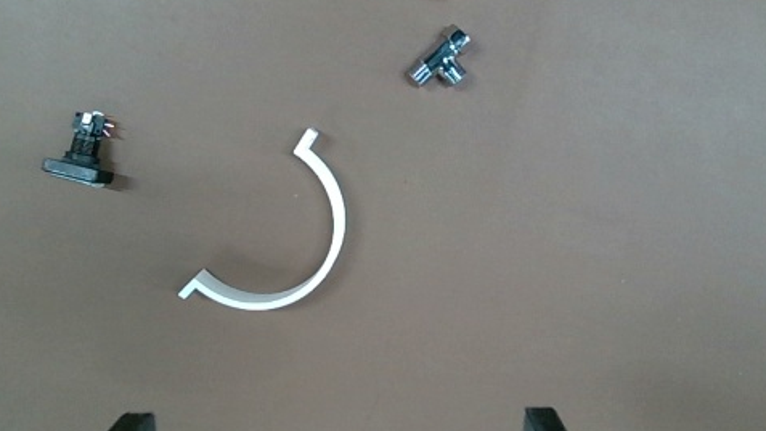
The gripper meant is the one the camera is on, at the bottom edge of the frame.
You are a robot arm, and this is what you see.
How close are the fingertips to the metal fitting @ (442,61), distance-wise in centimeters? Round it. Answer: 41
